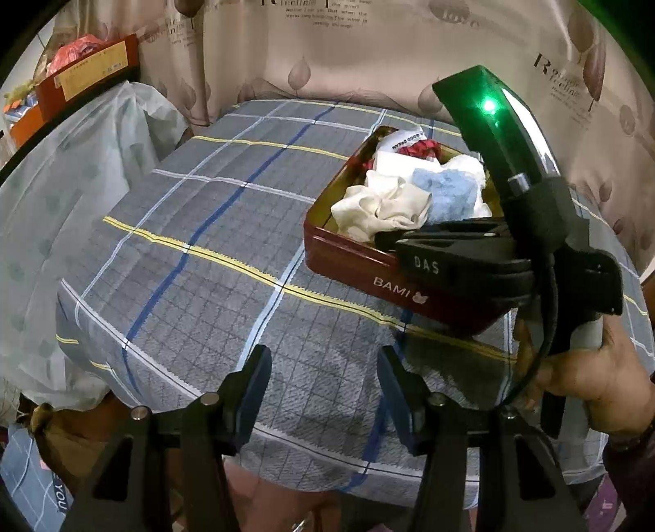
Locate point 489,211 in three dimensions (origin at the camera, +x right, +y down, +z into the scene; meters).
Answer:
(0.175, -0.075, 0.216)

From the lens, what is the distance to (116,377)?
167 millimetres

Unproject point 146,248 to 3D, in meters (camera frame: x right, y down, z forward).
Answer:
(-0.194, -0.037, 0.224)

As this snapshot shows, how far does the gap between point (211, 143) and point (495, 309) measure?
0.456 meters

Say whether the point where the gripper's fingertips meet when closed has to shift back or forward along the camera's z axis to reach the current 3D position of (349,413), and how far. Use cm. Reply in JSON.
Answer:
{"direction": "forward", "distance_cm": 2.2}

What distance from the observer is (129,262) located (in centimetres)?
21.3

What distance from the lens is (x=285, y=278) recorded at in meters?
0.211

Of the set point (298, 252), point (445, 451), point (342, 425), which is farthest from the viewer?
point (298, 252)

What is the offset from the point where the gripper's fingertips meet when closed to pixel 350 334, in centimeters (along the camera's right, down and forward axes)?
(2.1, 0.4, 5.5)

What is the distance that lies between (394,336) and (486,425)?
0.124 metres

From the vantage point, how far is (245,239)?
0.763ft

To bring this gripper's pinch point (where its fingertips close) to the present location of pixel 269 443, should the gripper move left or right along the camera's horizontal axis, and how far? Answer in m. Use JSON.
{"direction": "left", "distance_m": 0.035}

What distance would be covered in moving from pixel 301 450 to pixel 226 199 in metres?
0.261

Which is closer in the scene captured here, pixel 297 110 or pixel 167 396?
pixel 167 396

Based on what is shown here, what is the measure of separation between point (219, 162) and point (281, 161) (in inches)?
3.74

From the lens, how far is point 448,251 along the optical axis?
0.097 m

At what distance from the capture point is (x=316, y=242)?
18.6 cm

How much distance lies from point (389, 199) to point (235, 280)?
0.145 meters

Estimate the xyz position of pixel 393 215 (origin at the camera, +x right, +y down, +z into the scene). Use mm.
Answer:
(54, -53, 186)

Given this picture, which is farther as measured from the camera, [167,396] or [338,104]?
[338,104]

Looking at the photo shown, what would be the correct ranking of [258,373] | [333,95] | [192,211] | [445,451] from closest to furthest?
[445,451] → [258,373] → [192,211] → [333,95]

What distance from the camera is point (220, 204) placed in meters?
0.261

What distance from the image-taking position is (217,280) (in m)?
0.205

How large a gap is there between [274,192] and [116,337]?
227mm

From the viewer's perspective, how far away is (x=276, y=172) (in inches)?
11.68

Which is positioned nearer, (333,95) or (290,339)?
(290,339)

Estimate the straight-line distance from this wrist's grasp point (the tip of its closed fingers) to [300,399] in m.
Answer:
0.053
